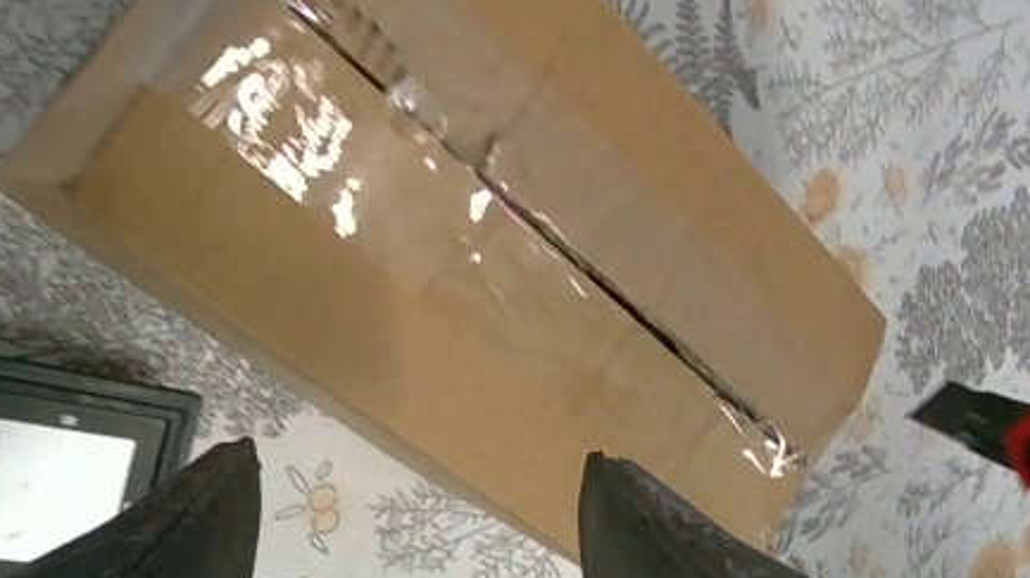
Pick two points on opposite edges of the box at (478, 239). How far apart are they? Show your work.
Actual size ≈ 9.7 cm
Opposite edges: (335, 415), (642, 39)
Size in pixels = √((642 − 335)² + (415 − 39)²) = 485 px
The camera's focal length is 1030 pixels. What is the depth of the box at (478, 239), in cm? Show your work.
Depth = focal length × actual size / size in pixels = 1030 × 9.7 / 485 = 20.6 cm
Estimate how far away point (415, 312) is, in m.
0.192
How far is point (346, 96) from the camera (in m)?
0.175
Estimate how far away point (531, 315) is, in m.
0.202
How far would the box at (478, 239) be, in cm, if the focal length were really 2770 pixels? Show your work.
Depth = focal length × actual size / size in pixels = 2770 × 9.7 / 485 = 55.4 cm
